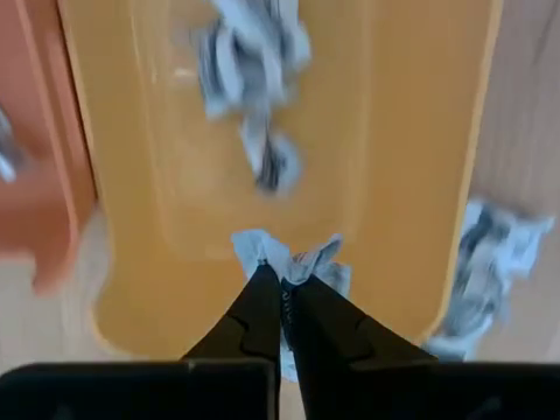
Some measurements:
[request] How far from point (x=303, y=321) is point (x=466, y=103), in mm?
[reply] approx. 90 mm
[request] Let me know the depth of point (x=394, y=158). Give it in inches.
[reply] approx. 7.0 in
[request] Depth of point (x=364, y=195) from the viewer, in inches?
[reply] approx. 8.1 in
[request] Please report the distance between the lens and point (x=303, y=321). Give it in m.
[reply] approx. 0.081 m
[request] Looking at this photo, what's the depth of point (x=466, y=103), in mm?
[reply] approx. 125 mm
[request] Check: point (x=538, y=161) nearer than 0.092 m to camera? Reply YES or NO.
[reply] NO
